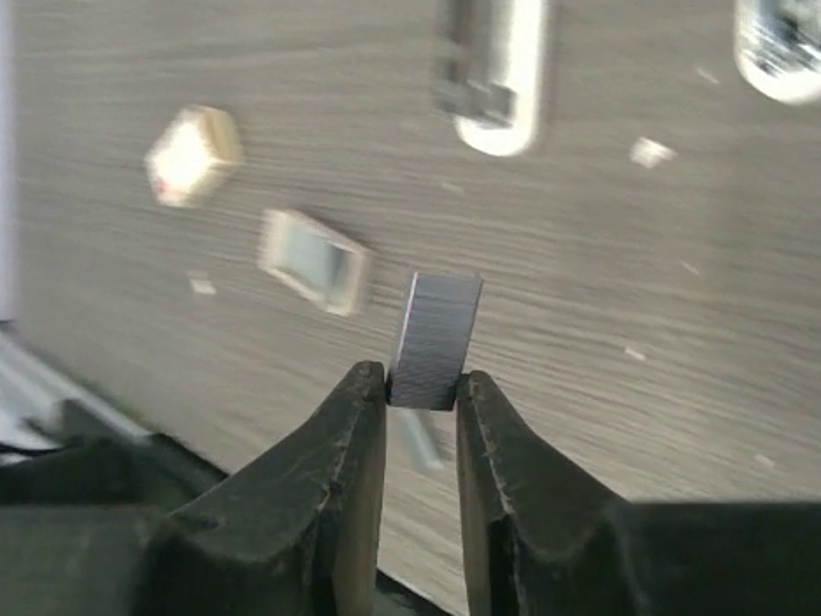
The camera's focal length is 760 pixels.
Operator: What's the distance from my viewpoint to the grey square staple block located at (434,336)? Roughly is fine.
Robot: 15 cm.
Operator: Looking at this picture, how long is the grey square staple block located at (434,336)? Roughly is fine.
Robot: 3 cm.
